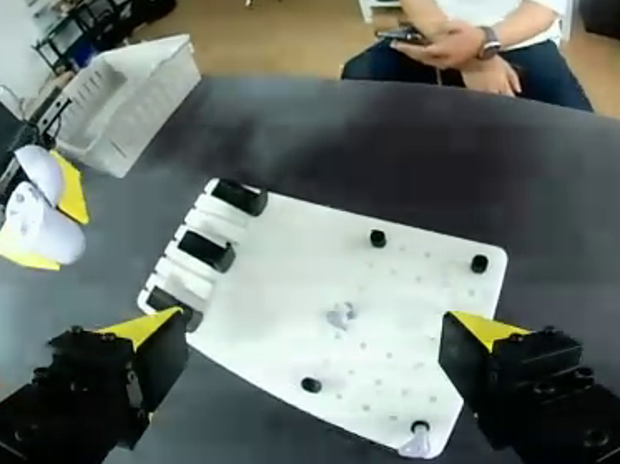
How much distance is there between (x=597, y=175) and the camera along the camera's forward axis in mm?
231

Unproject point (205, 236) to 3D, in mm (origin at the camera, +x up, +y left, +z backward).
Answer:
(-6, 101, -332)

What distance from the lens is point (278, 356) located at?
25.3 centimetres

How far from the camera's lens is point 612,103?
1.02 m

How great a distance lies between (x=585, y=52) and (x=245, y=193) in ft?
6.18

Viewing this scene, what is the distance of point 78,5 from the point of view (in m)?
2.61

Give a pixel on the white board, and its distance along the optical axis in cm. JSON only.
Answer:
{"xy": [384, 336], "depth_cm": 23.5}

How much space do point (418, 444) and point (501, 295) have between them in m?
0.12

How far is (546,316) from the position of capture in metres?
0.20

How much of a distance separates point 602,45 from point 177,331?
2131 mm

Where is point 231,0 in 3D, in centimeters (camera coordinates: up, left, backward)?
(213.5, 76.2, -272.2)

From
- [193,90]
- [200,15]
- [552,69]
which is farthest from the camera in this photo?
[200,15]

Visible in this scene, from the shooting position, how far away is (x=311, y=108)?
389mm

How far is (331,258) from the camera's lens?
27.9 centimetres

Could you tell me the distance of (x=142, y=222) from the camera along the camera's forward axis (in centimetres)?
38.9

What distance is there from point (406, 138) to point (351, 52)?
163.2cm

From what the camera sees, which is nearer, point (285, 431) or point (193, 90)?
point (285, 431)

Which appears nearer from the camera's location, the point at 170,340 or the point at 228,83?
the point at 170,340
